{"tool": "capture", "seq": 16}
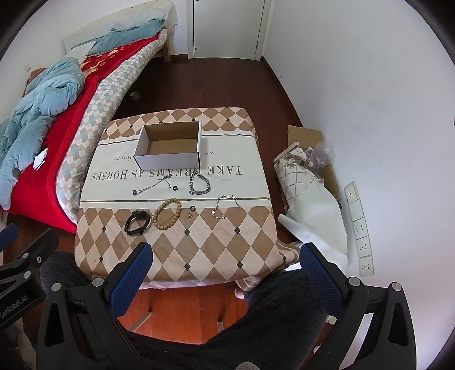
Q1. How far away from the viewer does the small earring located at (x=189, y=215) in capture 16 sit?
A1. roughly 42.8 cm

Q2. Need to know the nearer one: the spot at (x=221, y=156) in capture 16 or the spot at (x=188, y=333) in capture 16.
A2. the spot at (x=221, y=156) in capture 16

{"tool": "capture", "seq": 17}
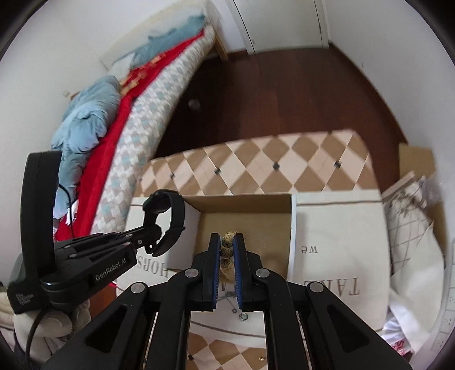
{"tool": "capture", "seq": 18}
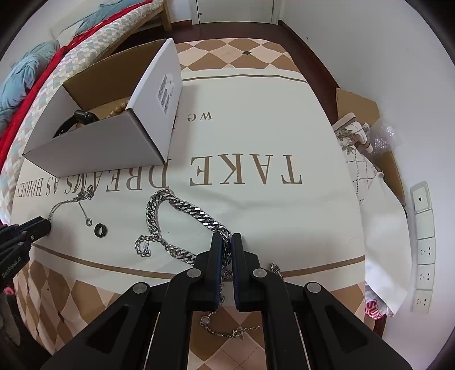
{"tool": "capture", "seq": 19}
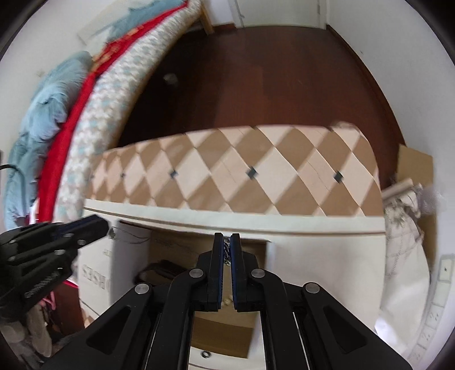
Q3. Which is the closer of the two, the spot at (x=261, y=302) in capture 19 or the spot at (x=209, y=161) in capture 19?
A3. the spot at (x=261, y=302) in capture 19

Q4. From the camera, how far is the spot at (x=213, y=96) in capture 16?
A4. roughly 134.1 cm

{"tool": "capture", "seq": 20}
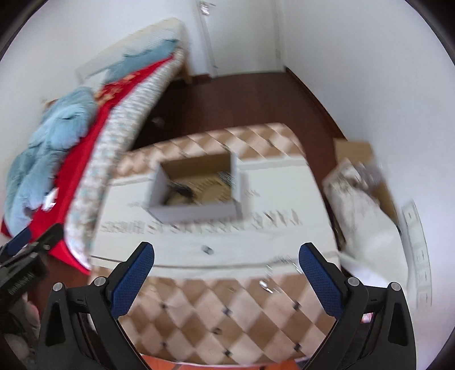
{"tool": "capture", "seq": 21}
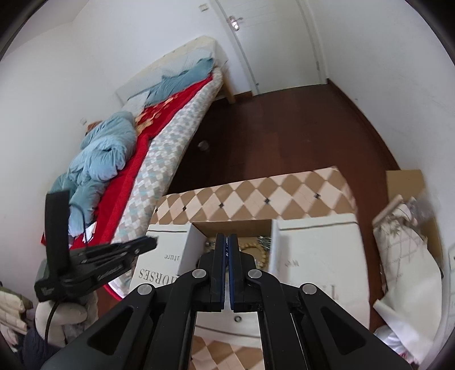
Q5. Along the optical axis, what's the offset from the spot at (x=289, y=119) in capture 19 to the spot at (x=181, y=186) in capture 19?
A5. roughly -48.8 cm

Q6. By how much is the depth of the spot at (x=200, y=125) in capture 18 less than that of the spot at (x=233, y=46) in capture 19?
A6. 89.6 cm

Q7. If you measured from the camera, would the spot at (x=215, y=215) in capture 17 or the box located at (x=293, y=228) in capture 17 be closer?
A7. the box located at (x=293, y=228) in capture 17

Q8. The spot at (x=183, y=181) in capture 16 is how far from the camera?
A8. roughly 46.8 cm

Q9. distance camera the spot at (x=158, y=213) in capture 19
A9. roughly 25.1 cm

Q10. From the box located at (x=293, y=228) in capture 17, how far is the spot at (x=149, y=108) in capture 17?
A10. roughly 70.7 cm

